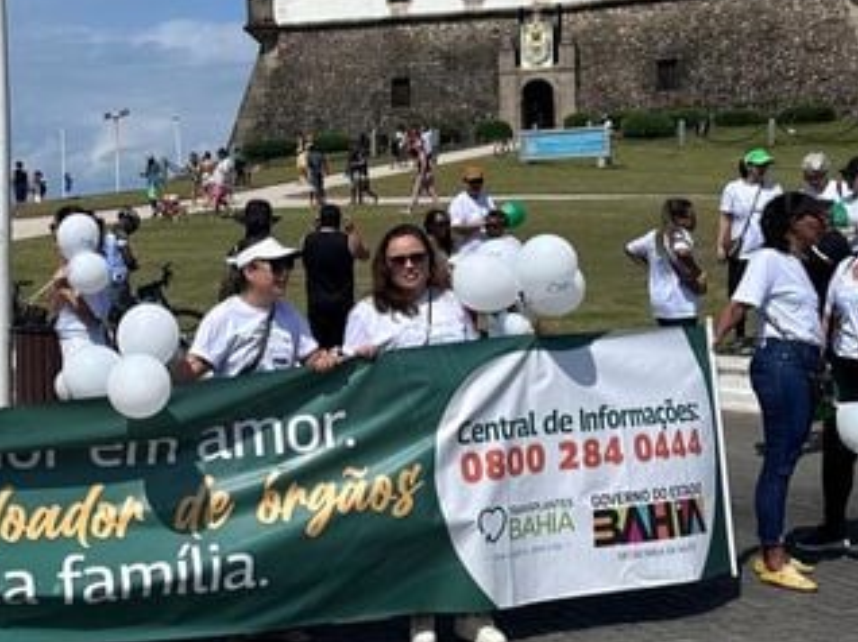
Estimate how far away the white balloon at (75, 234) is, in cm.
896.9
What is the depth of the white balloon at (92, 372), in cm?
634.8
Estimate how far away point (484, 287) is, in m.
6.523
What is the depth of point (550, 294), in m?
7.062
